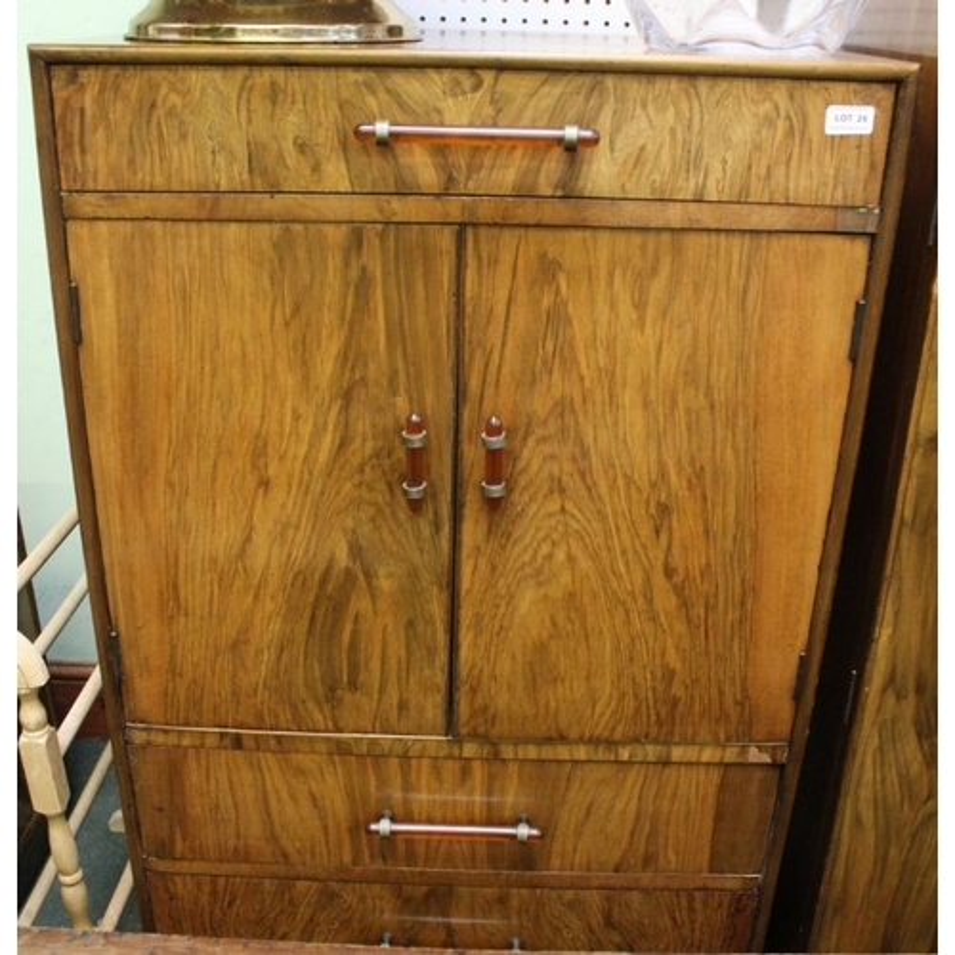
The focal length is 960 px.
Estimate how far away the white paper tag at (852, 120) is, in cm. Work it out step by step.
Endpoints: (824, 120), (874, 121)
True size ~ 4.7 cm
Size in pixels = sqrt((874 - 824)**2 + (121 - 120)**2) = 50 px
Depth = focal length * true size / size in pixels = 960 * 4.7 / 50 = 90.2 cm
